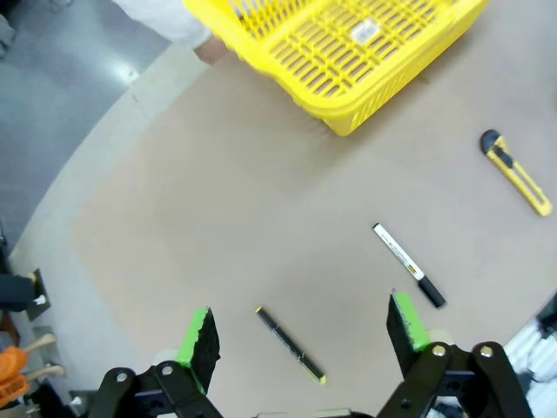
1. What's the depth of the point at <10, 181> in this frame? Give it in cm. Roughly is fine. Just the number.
187
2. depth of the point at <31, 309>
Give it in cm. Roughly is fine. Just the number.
172
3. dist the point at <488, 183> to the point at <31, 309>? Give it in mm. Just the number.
2594
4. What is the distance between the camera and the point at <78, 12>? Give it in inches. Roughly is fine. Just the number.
74
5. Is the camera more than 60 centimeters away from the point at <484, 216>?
no
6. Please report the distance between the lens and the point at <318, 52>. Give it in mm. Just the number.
399
